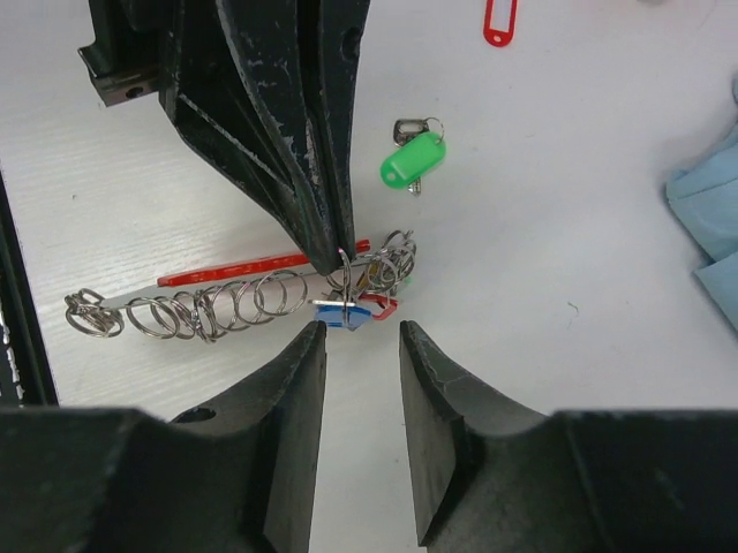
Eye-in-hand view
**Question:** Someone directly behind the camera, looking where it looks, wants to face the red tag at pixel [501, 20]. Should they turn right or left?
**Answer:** Right.

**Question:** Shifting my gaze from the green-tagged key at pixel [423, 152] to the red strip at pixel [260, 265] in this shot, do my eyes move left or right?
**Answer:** Left.

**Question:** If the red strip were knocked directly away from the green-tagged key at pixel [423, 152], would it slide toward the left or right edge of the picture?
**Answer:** Left.

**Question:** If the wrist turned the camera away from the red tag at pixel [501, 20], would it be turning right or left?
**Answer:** Left.

